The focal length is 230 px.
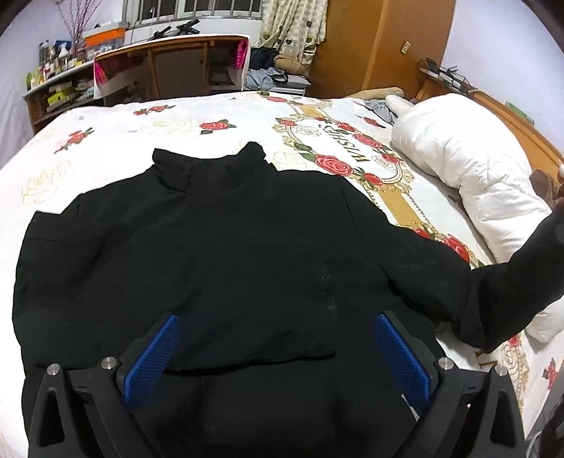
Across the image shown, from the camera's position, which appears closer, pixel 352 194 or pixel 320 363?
pixel 320 363

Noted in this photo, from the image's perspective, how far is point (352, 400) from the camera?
0.156 meters

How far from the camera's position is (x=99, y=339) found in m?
0.136

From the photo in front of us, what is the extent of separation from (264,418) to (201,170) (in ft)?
1.074

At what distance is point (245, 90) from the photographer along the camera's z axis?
1205mm

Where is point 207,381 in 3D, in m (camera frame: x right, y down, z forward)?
(-0.062, 0.127, 0.155)

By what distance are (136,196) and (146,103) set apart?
0.779m

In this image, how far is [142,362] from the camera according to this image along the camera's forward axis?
0.063 m

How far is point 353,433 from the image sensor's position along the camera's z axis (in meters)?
0.131

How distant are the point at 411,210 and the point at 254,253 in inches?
15.92

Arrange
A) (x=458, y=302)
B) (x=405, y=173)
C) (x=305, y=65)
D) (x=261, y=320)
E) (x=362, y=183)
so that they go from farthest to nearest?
(x=305, y=65)
(x=405, y=173)
(x=362, y=183)
(x=458, y=302)
(x=261, y=320)

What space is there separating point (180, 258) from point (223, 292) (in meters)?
0.058

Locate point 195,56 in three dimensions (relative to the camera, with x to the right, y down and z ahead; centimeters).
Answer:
(-54.5, -112.9, 110.8)

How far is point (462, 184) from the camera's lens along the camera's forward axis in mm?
476

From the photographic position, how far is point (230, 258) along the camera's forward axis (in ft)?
0.710

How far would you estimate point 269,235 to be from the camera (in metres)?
0.249

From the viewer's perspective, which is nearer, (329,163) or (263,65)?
(329,163)

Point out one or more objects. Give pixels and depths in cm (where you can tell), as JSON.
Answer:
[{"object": "rose-print bed", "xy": [111, 138], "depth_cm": 49.7}, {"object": "cluttered desk", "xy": [175, 67], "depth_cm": 110.4}, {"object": "orange-brown wardrobe", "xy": [385, 37]}, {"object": "large black jacket", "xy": [223, 251], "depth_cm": 22.2}, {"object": "bulky white duvet", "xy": [479, 183]}]
